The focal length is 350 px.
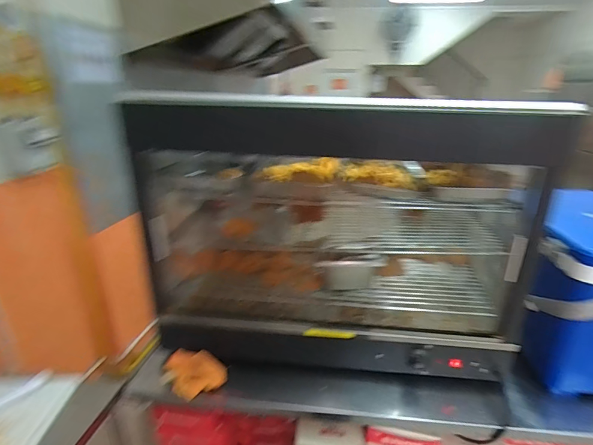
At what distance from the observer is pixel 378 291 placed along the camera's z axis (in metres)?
1.030

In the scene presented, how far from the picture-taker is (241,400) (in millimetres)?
949

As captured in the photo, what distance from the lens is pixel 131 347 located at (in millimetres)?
2136

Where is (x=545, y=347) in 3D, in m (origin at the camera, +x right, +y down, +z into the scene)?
(0.592, 0.297, 0.806)

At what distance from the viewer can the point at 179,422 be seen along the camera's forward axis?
968 mm

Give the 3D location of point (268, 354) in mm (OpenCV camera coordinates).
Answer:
(-73, 356, 962)

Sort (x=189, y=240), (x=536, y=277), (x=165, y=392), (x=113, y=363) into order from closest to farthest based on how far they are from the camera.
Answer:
(x=536, y=277) → (x=165, y=392) → (x=189, y=240) → (x=113, y=363)

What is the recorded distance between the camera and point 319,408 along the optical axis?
91.2 cm

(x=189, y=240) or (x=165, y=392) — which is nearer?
(x=165, y=392)

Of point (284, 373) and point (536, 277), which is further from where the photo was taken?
point (284, 373)

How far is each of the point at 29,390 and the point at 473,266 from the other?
118.3 cm

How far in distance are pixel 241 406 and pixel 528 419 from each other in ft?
2.311

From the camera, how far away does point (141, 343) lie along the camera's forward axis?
2.169 m

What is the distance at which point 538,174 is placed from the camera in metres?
0.710

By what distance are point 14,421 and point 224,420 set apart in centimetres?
46.1

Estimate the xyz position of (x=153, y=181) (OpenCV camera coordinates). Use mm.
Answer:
(-345, -100, 881)

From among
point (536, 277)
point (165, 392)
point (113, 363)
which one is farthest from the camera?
point (113, 363)

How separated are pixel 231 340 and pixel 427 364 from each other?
20.02 inches

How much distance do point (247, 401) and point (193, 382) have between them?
0.558ft

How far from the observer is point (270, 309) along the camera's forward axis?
38.76 inches

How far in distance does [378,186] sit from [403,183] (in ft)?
0.207

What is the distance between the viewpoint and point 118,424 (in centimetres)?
96.1

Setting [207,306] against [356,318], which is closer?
[356,318]
